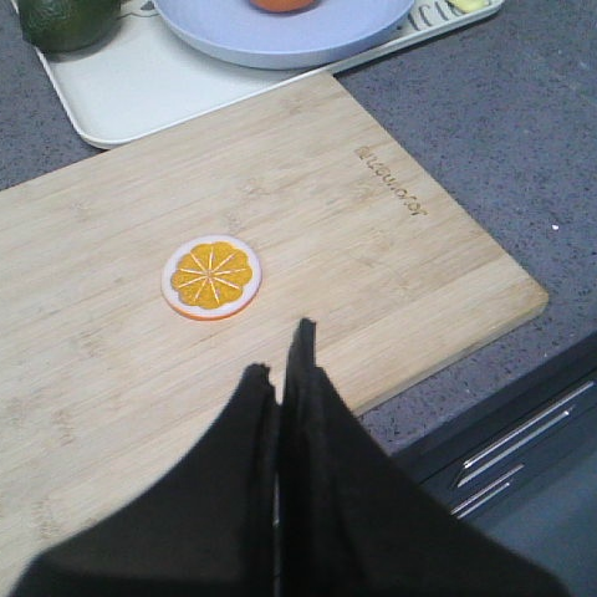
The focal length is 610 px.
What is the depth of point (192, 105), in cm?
46.1
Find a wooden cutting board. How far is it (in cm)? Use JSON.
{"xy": [59, 386], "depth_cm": 31.4}
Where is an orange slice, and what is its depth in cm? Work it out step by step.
Pixel: (213, 273)
Opposite edges: (163, 277), (260, 277)
Size in the image = 260 - 163 = 97 px
Real size ≈ 5.6 cm
Depth = focal length * real size / size in the image = 610 * 5.6 / 97 = 35.2 cm
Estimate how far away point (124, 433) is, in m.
0.30
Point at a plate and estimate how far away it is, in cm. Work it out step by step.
Pixel: (241, 34)
Opposite edges: (178, 34), (391, 34)
Size in the image = 391 - 178 = 213 px
Real size ≈ 16.5 cm
Depth = focal length * real size / size in the image = 610 * 16.5 / 213 = 47.3 cm
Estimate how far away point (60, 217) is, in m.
0.38
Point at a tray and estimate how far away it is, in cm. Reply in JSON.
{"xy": [124, 90], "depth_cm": 47.4}
